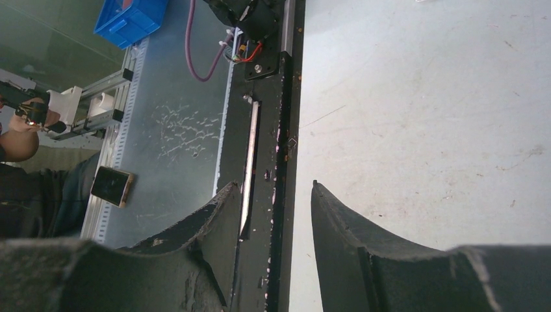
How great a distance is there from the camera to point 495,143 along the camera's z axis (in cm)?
28.8

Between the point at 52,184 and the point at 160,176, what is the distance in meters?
0.690

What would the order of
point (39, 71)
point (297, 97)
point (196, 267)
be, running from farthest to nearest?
point (39, 71) > point (297, 97) > point (196, 267)

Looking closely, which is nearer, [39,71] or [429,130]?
[429,130]

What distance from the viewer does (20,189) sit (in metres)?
0.878

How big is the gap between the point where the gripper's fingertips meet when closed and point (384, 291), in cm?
9.7

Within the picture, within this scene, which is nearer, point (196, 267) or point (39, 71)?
point (196, 267)

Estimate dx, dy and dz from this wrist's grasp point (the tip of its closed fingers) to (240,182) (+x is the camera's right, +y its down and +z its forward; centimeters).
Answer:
(-6.0, 2.6, 31.0)

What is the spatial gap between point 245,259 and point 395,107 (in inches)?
11.72

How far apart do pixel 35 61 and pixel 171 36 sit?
4.731 ft

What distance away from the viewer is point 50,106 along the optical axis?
0.846 metres

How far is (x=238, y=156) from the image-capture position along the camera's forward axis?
0.476 meters

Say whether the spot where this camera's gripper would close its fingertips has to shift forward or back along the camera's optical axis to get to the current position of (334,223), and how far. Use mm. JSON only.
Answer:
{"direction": "back", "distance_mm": 59}

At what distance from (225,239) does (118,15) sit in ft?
2.698

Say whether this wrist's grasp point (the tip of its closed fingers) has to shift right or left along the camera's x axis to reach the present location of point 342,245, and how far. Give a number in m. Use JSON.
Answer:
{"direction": "right", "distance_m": 0.020}

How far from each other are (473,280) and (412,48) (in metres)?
0.397

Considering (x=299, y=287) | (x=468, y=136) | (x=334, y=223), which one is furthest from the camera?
(x=299, y=287)

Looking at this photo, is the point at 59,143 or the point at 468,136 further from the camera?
the point at 59,143

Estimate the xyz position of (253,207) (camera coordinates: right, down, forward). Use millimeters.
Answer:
(-38, 79, 433)

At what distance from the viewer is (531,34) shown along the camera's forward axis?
29.6 centimetres

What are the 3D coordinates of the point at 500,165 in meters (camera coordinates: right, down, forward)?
(0.225, 0.009, 0.280)

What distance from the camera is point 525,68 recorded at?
290 mm

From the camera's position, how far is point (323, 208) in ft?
0.353

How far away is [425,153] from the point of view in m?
0.322

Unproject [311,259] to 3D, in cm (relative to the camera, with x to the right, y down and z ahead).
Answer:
(4.4, 13.4, 36.4)

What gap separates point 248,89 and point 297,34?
128mm

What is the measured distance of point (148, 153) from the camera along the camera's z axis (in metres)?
0.630
